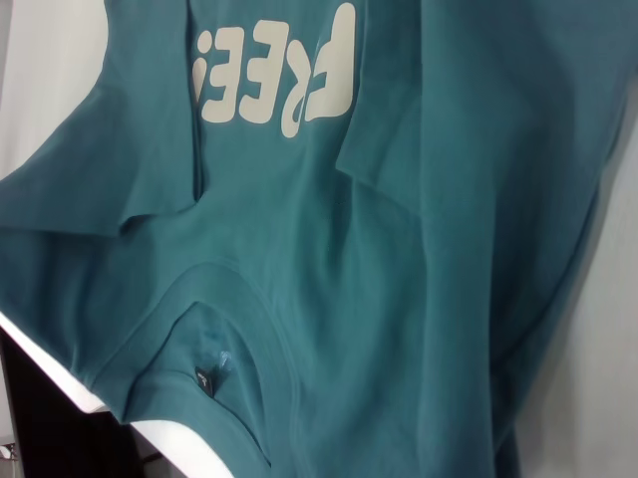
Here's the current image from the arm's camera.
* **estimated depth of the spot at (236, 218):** 0.34 meters
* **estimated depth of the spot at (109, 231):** 0.43 meters
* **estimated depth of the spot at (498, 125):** 0.20 meters
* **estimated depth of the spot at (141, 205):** 0.42 meters
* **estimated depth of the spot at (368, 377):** 0.25 meters
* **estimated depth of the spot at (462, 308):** 0.20 meters
